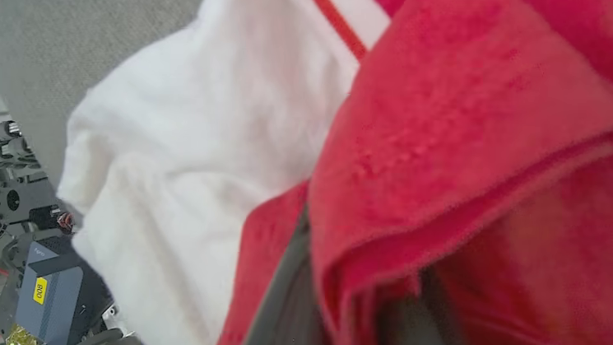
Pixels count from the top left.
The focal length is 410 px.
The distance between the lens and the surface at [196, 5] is 5 in.
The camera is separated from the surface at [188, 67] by 5 in.
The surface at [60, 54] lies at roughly 6 in from the camera.
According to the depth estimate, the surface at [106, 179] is 6 in from the camera.
